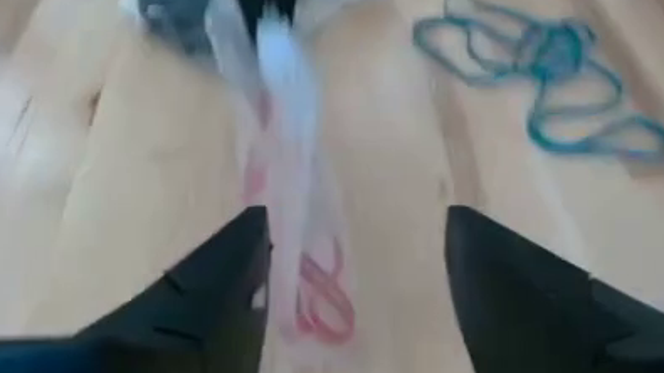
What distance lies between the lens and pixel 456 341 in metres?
0.240

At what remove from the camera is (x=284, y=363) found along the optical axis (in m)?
0.243

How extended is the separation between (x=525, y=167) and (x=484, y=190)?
2.7cm

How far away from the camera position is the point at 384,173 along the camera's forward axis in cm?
30.0

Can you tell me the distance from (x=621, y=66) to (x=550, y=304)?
1.024 feet

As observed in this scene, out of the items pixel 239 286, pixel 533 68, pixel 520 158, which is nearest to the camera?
pixel 239 286

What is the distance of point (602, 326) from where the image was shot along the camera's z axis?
65mm

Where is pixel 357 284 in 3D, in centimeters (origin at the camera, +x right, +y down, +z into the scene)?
(1.2, 4.6, 26.1)

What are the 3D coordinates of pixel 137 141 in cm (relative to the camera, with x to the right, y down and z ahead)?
(-12.2, -2.8, 33.5)

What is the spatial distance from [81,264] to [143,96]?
12.7 cm

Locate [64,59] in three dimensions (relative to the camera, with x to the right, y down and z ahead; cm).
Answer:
(-20.1, -9.5, 39.7)

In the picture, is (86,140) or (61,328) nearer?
(61,328)

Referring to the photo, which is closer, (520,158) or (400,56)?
(520,158)

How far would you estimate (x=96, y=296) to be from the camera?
0.272 m

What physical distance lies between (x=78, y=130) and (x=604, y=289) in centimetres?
34.3

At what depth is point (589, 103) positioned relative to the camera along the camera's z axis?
12.39 inches

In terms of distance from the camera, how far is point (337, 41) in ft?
1.228

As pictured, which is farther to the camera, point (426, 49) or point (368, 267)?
point (426, 49)

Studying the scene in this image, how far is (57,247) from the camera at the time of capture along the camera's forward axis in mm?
292

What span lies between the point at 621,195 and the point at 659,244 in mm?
29

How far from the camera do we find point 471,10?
380 millimetres

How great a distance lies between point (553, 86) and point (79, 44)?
0.341 metres

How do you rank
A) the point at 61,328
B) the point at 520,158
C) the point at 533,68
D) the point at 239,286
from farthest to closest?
the point at 533,68
the point at 520,158
the point at 61,328
the point at 239,286
